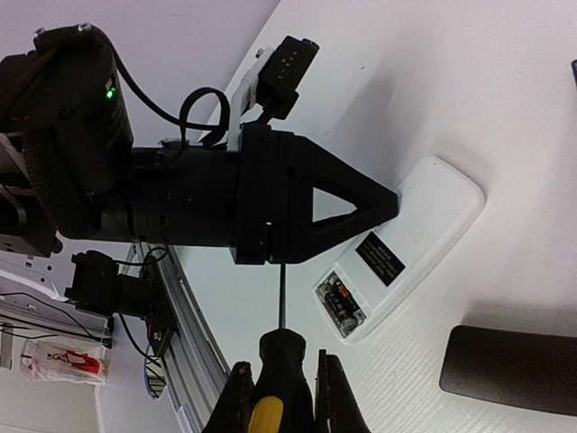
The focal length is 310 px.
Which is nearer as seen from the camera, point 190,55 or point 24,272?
point 24,272

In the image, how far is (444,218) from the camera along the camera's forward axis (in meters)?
0.172

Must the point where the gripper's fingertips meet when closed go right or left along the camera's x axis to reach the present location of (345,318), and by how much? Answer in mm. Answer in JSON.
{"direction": "right", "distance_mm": 43}

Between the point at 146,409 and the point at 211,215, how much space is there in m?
0.433

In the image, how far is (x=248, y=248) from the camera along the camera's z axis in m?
0.134

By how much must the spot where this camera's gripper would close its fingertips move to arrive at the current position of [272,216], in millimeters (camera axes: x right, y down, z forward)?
(-4, -52, 45)

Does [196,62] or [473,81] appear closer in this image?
[473,81]

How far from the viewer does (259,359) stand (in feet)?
0.870

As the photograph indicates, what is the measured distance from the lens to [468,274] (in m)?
0.157

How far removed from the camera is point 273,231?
14.1 cm

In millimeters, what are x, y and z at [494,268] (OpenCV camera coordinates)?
(120, 29, 146)

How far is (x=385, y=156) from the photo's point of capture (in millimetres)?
230

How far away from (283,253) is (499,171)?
14.1cm

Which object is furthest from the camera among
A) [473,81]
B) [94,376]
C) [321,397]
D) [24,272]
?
[94,376]

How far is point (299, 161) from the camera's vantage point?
150 mm

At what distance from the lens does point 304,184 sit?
0.153 m

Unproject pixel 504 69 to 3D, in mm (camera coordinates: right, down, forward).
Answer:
(159, -106, 165)

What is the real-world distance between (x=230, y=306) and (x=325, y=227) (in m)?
0.205

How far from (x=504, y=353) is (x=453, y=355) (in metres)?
0.029

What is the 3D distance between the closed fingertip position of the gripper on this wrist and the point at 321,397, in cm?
2.3

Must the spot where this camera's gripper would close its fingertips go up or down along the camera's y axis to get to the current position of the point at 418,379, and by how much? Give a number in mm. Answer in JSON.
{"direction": "down", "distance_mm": 45}

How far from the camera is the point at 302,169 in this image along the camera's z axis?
0.151 m

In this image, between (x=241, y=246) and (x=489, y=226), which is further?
(x=489, y=226)

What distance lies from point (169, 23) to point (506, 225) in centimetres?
58.5

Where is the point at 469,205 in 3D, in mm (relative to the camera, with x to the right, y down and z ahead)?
(113, -7, 164)

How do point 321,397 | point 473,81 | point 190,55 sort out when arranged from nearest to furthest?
point 321,397 < point 473,81 < point 190,55

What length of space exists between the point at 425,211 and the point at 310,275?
0.362 feet
